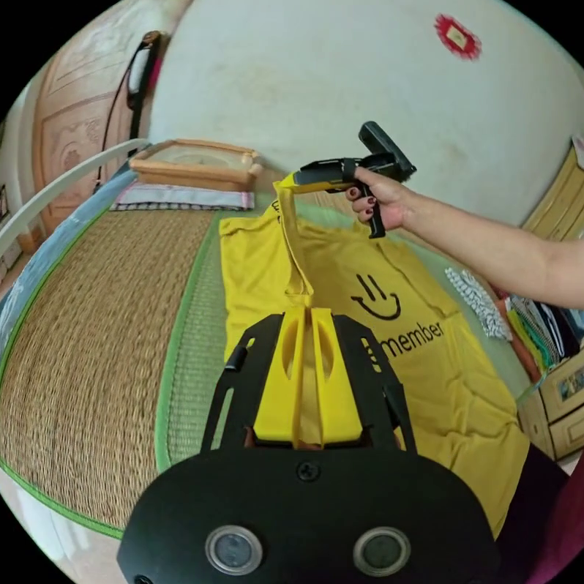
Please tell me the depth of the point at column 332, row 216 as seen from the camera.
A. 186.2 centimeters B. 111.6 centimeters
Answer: B
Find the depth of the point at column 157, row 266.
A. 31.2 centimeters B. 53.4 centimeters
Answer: B
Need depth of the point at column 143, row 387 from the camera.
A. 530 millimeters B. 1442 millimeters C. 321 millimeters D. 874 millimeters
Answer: C
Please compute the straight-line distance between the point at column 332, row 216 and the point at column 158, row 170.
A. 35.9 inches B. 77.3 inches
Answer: A
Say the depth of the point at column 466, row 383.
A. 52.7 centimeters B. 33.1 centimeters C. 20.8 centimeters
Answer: A
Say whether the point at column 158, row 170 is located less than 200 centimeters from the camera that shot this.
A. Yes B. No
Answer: A
